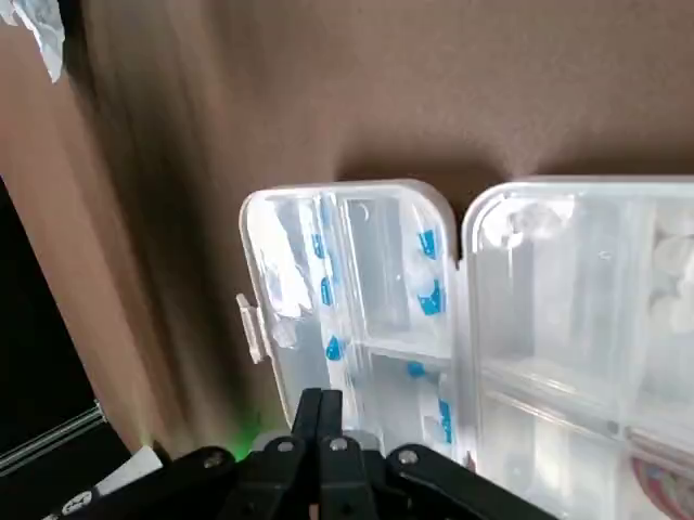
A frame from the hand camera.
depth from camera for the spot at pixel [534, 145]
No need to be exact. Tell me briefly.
The spot at pixel [534, 145] sits 4 inches from the camera.

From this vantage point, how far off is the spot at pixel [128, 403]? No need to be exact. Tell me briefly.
The spot at pixel [128, 403] sits 29 inches from the camera.

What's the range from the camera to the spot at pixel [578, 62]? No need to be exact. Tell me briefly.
The spot at pixel [578, 62] sits 4 inches from the camera.

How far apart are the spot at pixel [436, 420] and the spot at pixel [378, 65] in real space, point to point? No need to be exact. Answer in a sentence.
distance from the spot at pixel [436, 420] to the spot at pixel [378, 65] is roughly 5 inches

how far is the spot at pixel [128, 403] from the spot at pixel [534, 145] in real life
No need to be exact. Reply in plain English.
Straight-line distance, the spot at pixel [534, 145] to the spot at pixel [128, 403]: 32 inches.

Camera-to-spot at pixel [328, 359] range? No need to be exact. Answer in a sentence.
The camera sees the spot at pixel [328, 359] at a depth of 7 inches.

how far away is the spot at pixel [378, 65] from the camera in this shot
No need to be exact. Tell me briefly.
The depth of the spot at pixel [378, 65] is 5 inches.

